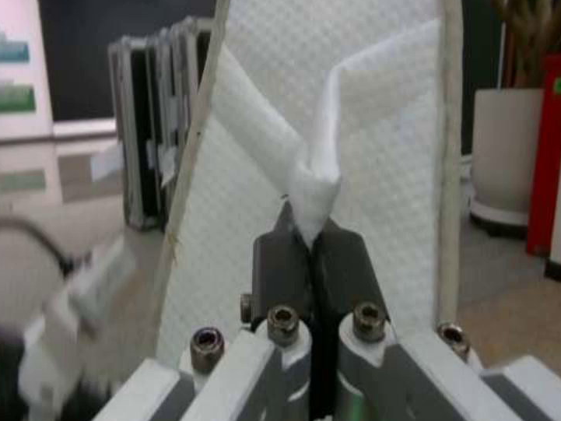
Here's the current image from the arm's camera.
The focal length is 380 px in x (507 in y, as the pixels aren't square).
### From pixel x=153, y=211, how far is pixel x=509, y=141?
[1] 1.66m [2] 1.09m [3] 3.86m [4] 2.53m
1

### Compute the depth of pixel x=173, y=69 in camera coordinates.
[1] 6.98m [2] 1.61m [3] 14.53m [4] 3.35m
2

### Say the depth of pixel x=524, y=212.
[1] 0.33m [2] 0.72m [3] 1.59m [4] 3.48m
3

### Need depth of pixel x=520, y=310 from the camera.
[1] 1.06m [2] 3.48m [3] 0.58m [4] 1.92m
1

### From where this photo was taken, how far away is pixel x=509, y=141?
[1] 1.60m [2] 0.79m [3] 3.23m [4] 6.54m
1

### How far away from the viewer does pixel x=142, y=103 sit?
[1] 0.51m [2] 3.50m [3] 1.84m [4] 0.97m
3

